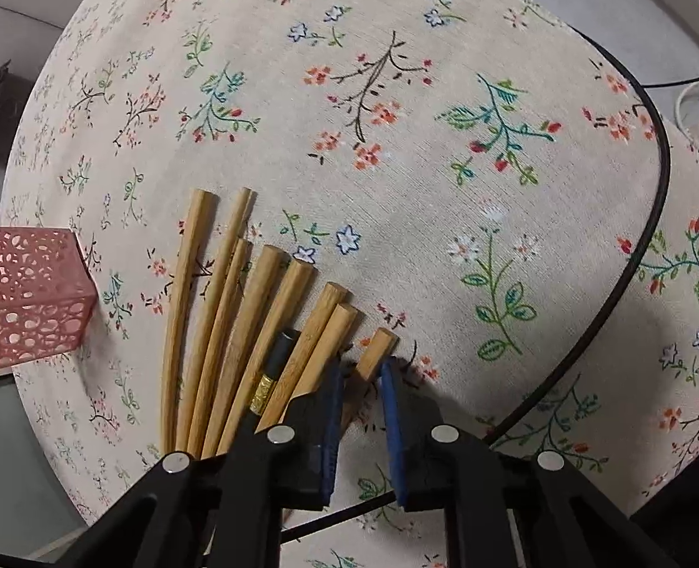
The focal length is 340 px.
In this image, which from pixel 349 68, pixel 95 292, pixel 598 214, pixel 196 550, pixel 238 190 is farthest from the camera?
pixel 95 292

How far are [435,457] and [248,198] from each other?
0.118 metres

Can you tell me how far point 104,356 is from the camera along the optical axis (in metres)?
0.187

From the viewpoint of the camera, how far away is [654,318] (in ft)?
0.277

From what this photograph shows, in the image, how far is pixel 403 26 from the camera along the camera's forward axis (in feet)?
0.351

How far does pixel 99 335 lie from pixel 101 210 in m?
0.084

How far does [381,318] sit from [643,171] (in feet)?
0.368

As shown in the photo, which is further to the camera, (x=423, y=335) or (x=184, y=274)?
(x=184, y=274)

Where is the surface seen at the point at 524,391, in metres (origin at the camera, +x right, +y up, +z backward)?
(0.061, -0.037, -0.104)

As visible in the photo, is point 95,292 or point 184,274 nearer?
point 184,274

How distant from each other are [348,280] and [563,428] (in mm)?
98

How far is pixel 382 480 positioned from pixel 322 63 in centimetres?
17.4

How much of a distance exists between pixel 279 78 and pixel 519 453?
0.181 meters

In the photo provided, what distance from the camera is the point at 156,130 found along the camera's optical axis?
15.7cm

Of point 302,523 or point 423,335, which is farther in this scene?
point 302,523

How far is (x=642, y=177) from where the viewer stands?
3.22 inches

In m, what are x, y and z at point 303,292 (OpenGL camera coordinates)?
(-0.017, -0.003, -0.129)

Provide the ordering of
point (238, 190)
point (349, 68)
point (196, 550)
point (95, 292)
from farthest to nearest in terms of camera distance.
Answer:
point (95, 292) → point (238, 190) → point (349, 68) → point (196, 550)

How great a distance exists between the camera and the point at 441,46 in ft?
0.340

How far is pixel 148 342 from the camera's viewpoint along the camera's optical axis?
165 millimetres

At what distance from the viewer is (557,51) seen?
0.286ft

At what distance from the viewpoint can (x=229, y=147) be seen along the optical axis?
13.9 centimetres

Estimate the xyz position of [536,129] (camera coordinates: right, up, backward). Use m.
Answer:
(0.063, 0.053, -0.095)
